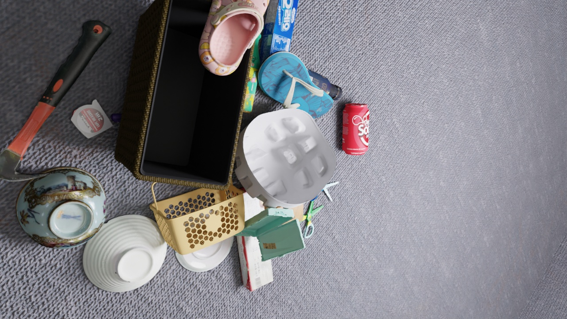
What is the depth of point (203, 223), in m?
0.83
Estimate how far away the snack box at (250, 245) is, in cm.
105.3
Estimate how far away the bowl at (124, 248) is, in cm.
86.1
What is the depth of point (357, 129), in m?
1.14
